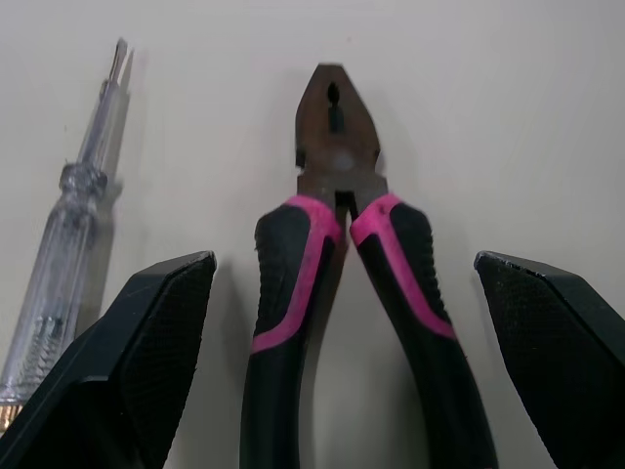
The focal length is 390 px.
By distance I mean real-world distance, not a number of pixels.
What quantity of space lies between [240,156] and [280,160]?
0.043 ft

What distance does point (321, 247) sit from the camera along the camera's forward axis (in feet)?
0.307

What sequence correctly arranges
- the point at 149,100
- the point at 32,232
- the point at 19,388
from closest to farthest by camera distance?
1. the point at 19,388
2. the point at 32,232
3. the point at 149,100

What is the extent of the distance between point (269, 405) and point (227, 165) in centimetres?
7.4

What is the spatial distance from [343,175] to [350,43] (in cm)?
7.6

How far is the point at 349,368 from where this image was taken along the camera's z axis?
97mm

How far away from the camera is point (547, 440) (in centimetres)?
7.2

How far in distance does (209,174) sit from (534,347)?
3.84 inches

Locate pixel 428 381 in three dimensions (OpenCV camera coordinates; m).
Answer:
(0.026, 0.033, 0.085)

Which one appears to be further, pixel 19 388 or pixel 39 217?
pixel 39 217

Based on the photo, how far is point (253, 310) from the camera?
101mm

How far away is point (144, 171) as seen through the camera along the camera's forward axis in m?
0.118

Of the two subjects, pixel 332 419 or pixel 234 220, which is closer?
pixel 332 419

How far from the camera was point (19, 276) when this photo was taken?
0.326ft

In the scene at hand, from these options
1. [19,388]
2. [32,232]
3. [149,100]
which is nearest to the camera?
[19,388]

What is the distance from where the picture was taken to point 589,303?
0.067 m

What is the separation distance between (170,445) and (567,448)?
0.072 m

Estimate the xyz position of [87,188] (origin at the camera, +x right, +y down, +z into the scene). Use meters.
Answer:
(-0.064, -0.013, 0.108)

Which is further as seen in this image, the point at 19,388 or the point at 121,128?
the point at 121,128

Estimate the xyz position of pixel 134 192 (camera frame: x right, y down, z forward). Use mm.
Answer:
(-53, -12, 114)

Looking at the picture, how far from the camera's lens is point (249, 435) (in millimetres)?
77

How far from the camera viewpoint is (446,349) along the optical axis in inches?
3.38

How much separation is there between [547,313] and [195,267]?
0.239ft
